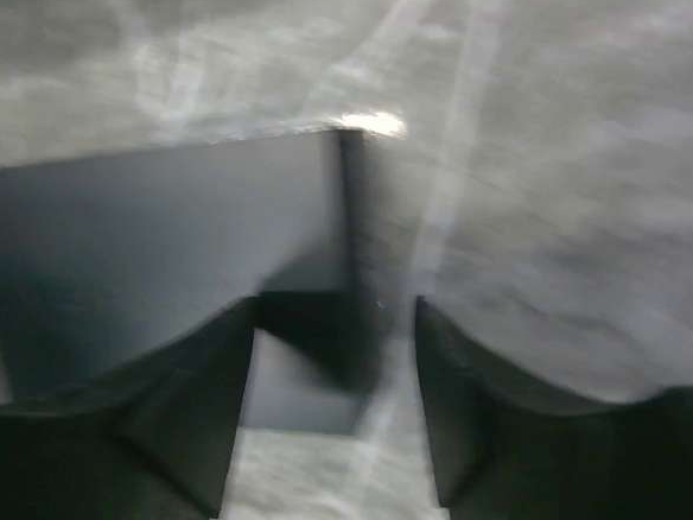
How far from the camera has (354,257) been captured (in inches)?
5.96

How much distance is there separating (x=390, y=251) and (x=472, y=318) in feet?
0.117

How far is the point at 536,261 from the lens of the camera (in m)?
0.146

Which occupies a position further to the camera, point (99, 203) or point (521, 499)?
point (99, 203)

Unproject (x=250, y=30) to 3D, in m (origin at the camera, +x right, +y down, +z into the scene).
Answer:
(-0.032, -0.078, 0.156)

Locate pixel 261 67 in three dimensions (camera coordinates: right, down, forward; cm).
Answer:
(-2.9, -6.6, 15.8)

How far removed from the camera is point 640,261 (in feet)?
0.451

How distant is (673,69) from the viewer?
124mm

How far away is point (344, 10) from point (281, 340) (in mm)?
106

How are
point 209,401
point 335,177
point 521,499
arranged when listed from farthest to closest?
point 335,177 → point 209,401 → point 521,499

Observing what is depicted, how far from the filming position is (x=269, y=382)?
0.155 meters

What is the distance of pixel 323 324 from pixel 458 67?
8.8 cm

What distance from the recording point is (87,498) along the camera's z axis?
0.061 m

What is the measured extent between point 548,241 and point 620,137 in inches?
1.40

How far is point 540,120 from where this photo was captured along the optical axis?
136mm

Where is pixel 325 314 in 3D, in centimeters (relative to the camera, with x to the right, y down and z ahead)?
(-0.6, 1.6, 14.3)

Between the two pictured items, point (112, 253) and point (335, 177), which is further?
point (112, 253)

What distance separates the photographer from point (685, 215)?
5.17 inches

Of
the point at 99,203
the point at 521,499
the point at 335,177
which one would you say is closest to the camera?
the point at 521,499

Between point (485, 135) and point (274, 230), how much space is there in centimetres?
7.1

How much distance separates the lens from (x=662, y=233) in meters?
0.134

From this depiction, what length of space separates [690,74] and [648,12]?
0.020 m

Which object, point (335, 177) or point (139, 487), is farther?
point (335, 177)
